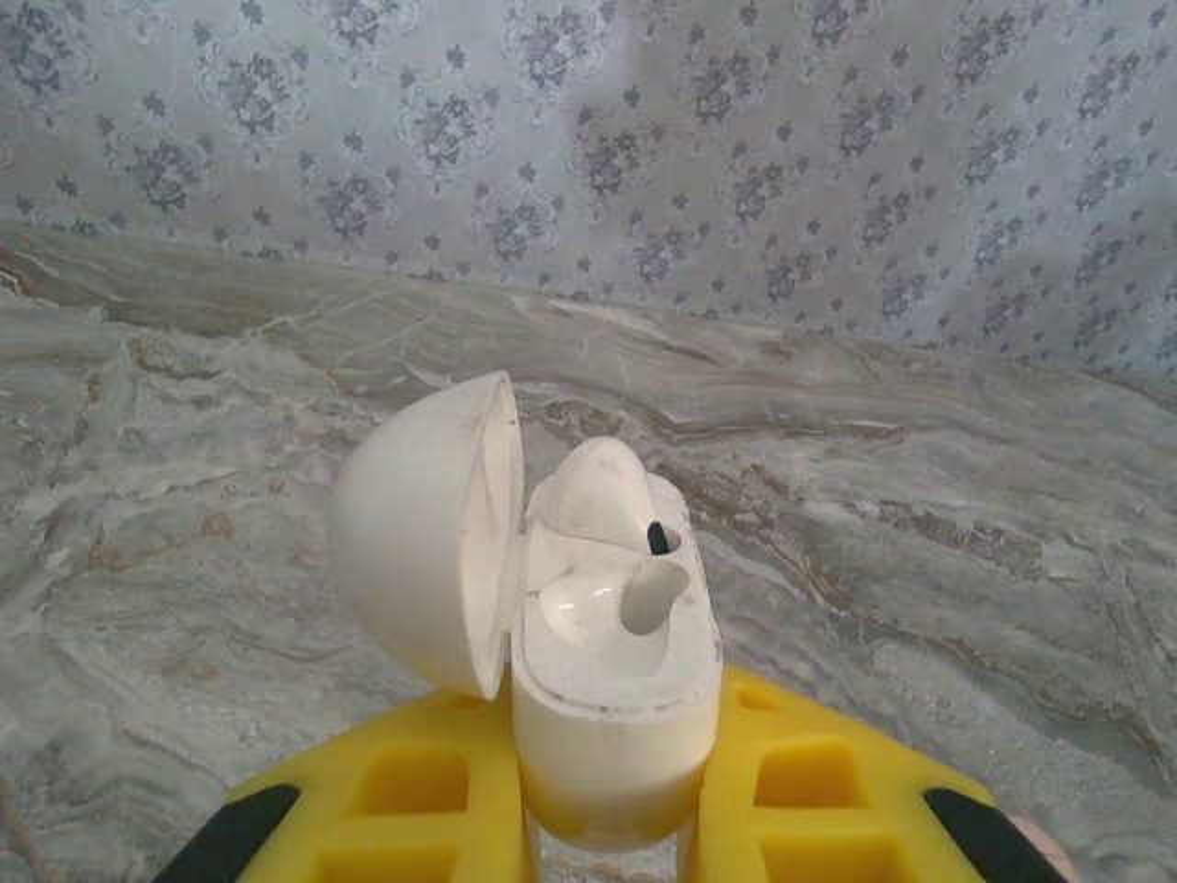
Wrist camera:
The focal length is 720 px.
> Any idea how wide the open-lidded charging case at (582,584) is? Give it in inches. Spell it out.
Two inches
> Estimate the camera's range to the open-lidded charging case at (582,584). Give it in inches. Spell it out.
Three inches
